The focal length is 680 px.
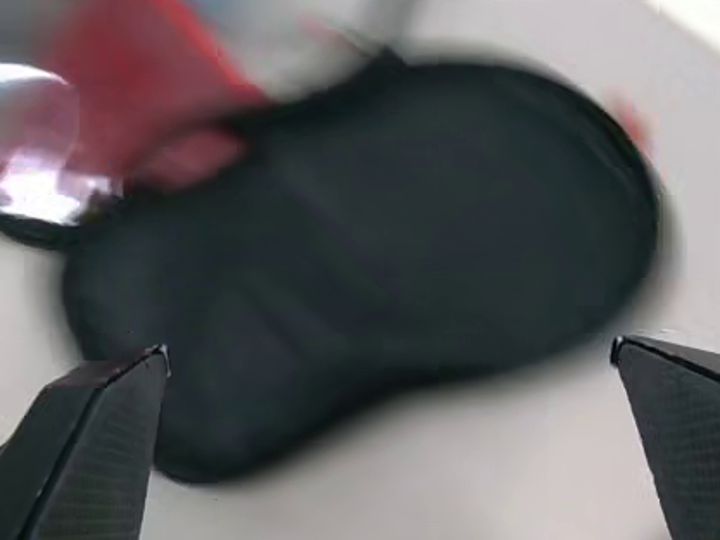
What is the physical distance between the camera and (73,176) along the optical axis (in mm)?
260

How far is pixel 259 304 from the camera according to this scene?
9.88 inches

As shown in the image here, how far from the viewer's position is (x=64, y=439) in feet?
0.22

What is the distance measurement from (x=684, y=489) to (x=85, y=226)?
222mm

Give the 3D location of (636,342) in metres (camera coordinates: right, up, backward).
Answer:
(0.041, -0.011, -0.104)

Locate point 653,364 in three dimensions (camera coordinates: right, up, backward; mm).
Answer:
(41, -13, -97)

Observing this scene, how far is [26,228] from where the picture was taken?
0.24m

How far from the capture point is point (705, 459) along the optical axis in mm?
83

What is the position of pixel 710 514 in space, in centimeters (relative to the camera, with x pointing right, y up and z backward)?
(4.1, -2.9, -8.1)

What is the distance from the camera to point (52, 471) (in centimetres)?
6.4

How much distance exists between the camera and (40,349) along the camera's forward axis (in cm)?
22.4

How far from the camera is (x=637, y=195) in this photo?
0.33m

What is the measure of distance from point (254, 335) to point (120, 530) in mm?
165

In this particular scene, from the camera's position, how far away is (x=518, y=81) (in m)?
0.34
